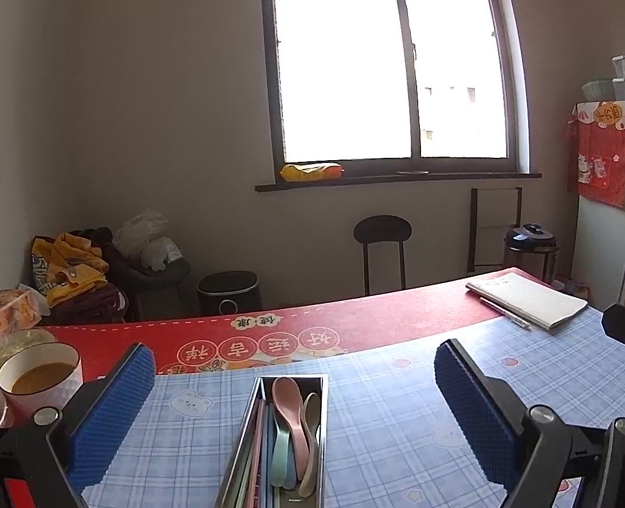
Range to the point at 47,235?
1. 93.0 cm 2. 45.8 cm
1.
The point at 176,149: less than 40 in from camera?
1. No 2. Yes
1.
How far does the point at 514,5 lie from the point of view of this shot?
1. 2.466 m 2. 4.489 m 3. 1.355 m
3.
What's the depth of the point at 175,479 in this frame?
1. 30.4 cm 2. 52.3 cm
1.
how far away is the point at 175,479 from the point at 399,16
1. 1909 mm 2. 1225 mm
1.
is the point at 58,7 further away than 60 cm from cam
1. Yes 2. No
1.
